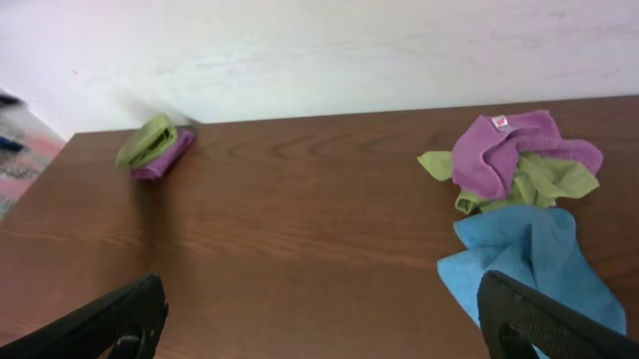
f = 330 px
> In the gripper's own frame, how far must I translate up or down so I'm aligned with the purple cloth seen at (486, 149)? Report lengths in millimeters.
down: 80
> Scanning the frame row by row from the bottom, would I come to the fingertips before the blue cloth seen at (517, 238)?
yes
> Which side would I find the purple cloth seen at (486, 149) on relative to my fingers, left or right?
right
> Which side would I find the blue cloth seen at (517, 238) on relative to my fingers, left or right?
right
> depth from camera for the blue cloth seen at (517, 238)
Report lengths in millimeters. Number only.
417
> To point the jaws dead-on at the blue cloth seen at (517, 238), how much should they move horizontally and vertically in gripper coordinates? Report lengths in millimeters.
right: 259 / down: 174
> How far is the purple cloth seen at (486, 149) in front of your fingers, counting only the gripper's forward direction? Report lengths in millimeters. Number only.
361
